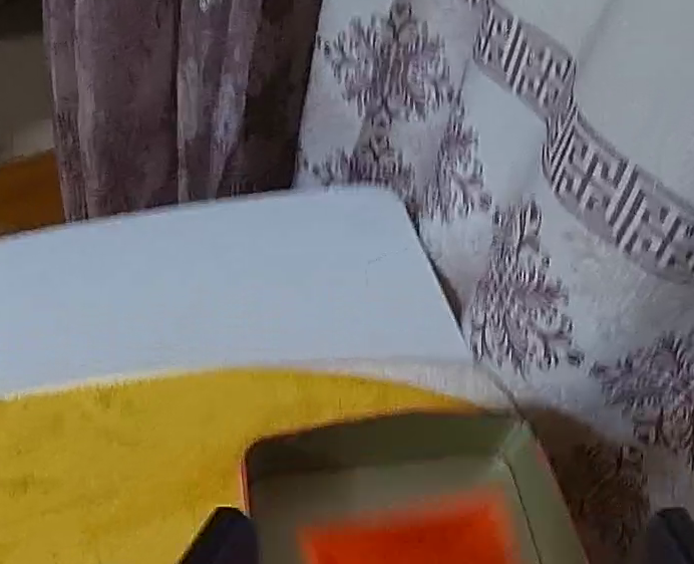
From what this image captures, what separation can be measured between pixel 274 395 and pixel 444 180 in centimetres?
21.5

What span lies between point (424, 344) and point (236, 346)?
0.142 m

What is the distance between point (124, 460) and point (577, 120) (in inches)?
13.47

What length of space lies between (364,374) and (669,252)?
0.773ft

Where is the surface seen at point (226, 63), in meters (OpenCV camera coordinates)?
(-0.119, -0.207, 0.556)

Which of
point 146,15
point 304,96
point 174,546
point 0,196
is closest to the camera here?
point 174,546

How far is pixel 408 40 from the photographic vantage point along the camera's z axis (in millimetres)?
529

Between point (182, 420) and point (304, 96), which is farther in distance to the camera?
point (304, 96)

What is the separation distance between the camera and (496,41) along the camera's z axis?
385mm

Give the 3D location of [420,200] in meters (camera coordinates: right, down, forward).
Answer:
(0.071, -0.081, 0.606)

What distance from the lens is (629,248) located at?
0.296 m

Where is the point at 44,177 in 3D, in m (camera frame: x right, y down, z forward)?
(-0.838, -0.301, 1.545)

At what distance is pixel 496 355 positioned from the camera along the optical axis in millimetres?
428

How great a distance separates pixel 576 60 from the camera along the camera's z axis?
331mm

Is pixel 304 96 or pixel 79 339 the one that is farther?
pixel 304 96

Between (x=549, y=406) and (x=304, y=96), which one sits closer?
(x=549, y=406)

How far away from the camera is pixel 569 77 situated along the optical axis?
0.337m

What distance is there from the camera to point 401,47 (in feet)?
1.754

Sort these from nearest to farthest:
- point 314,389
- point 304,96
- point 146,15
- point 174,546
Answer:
point 174,546
point 314,389
point 146,15
point 304,96

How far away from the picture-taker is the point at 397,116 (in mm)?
595

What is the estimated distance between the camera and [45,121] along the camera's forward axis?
1701mm

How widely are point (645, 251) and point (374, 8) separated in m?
0.339

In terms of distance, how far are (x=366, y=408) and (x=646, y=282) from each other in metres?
0.207
